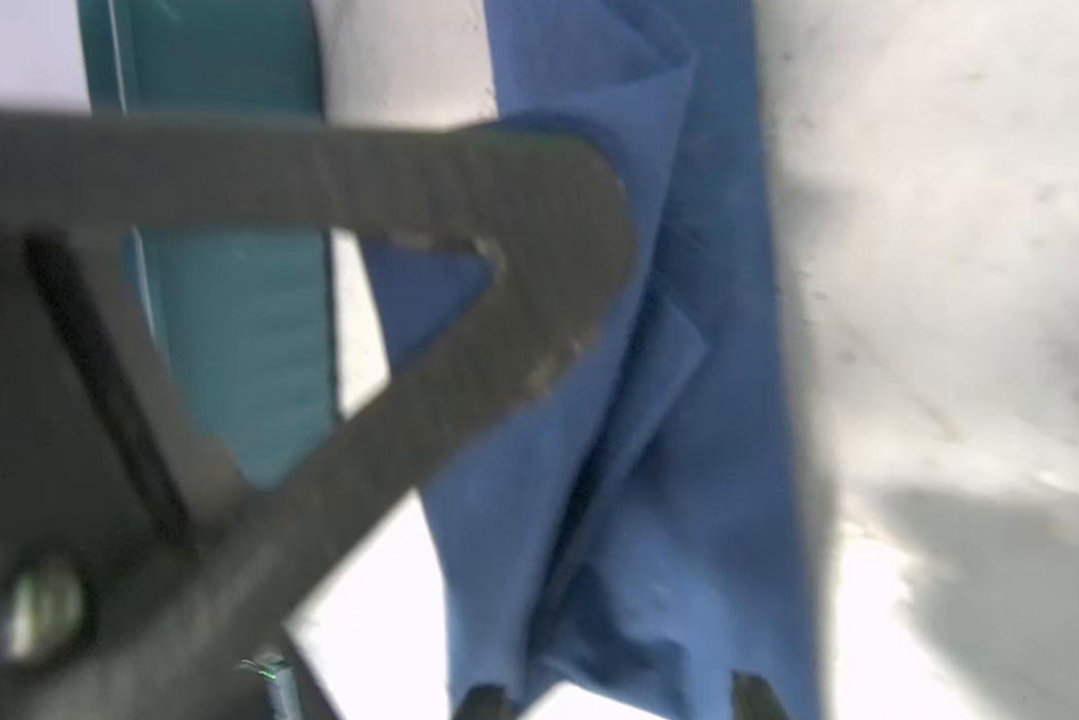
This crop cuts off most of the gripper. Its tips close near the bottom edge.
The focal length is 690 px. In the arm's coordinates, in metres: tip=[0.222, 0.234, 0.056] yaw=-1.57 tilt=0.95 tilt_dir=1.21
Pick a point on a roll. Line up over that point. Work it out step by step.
Roll: pixel (701, 366)
Going straight down, the gripper lands at: (755, 626)
Offset right in the image ~ -0.012 m
Offset up in the image ~ 0.039 m
Image right, in the arm's axes = (cos(yaw), sin(yaw)) = (cos(-1.57), sin(-1.57)) = (0.001, -1.000)
Image up, in the arm's axes = (-sin(yaw), cos(yaw)) = (1.000, 0.001)
Move = offset right * image right + offset up * image up = -0.012 * (0.001, -1.000) + 0.039 * (1.000, 0.001) = (0.039, 0.012) m
New position = tip + move = (0.222, 0.234) + (0.039, 0.012) = (0.261, 0.246) m
Length of the move = sqrt(0.039**2 + 0.012**2) = 0.041 m
Lined up already (within 0.02 m)? 0.041 >= 0.02, so no
